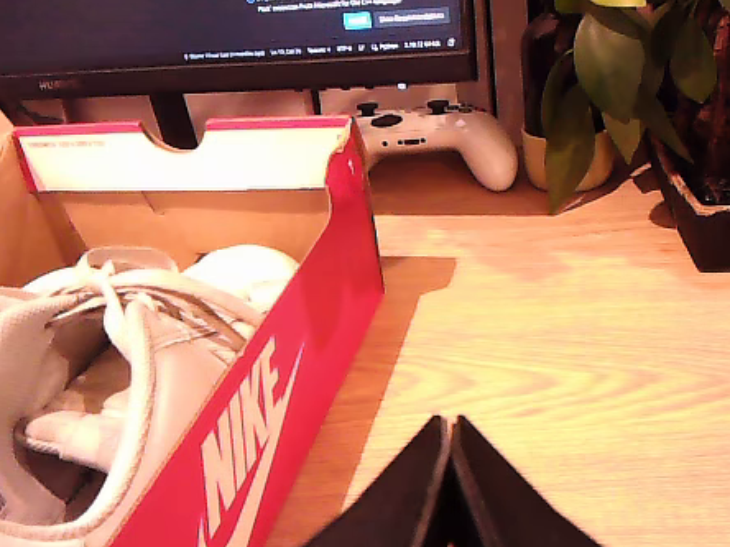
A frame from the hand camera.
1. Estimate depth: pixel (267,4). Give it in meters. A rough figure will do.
~0.45 m.
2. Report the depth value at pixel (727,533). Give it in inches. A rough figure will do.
~10 in.
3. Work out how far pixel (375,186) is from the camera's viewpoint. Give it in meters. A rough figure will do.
~0.60 m.
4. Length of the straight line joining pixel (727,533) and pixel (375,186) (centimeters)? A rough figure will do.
~40 cm.
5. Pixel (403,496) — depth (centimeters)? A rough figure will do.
~10 cm.
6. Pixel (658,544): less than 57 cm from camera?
Yes.
